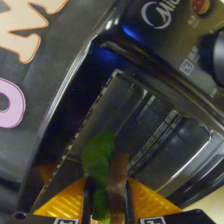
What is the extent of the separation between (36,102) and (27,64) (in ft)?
0.587

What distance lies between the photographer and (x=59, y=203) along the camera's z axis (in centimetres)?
8.6

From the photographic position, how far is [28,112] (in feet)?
1.913

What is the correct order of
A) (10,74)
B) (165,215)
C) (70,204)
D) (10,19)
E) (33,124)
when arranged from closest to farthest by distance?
(165,215) → (70,204) → (10,19) → (10,74) → (33,124)

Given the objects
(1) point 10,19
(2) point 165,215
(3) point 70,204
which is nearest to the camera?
(2) point 165,215

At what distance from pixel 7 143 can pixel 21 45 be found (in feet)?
1.712

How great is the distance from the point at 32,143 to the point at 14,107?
0.716 ft

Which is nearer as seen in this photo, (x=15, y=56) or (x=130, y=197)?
(x=130, y=197)

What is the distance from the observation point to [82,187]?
0.112 m

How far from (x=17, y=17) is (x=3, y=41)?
0.109m

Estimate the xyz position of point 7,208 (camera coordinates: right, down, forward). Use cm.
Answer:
(-55.3, 58.9, 52.7)

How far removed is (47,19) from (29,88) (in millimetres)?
304

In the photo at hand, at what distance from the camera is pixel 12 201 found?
1.857ft

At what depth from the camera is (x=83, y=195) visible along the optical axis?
0.099 metres

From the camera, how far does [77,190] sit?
0.107 metres

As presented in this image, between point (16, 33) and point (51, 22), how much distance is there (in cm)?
13.0

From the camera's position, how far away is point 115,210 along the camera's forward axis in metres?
0.101

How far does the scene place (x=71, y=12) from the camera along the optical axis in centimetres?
41.2

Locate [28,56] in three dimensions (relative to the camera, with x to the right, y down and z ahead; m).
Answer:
(-0.291, -0.225, 0.462)

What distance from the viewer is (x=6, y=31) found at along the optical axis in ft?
1.238

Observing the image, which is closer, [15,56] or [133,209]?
[133,209]

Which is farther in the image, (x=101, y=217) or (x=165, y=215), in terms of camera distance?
(x=101, y=217)

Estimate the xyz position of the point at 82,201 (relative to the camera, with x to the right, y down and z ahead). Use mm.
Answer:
(-20, 73, 91)
